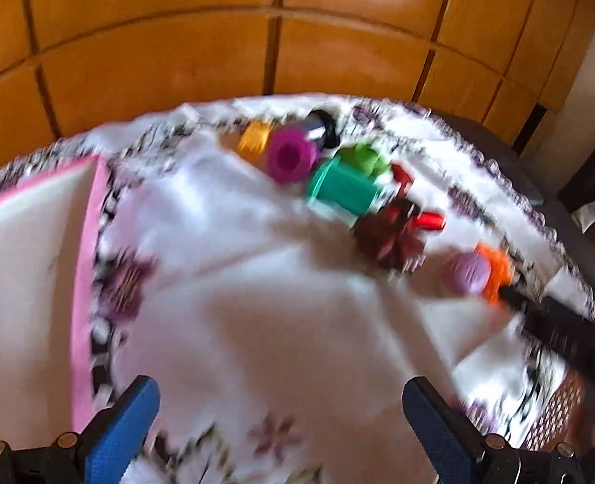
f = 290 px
**Question:** From where this photo was taken, how far away is point (355, 251) in inches? Roughly is fine.
**Answer:** 9

**Question:** From where this photo was taken, how far away is point (177, 78) in inches? Roughly is fine.
**Answer:** 16

**Question:** From where this photo was taken, how far away is point (155, 216) in inches? Roughly is fine.
**Answer:** 9

